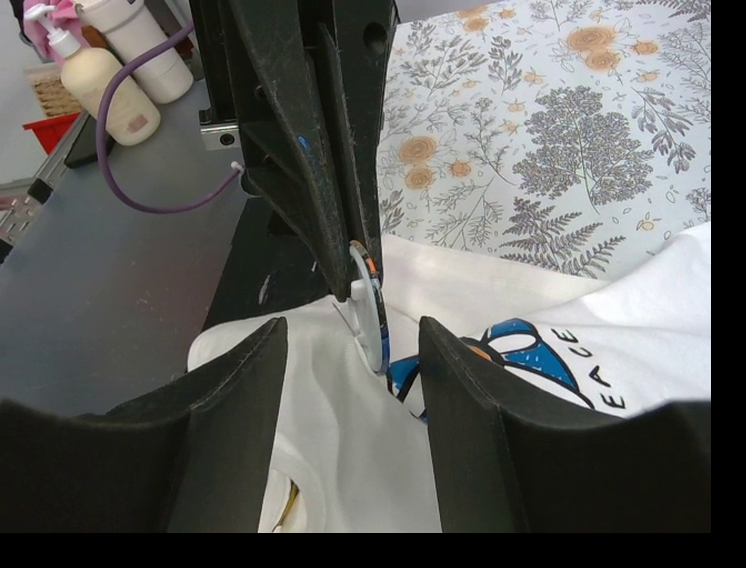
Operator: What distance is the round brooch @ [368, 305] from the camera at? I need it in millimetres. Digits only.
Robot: 133
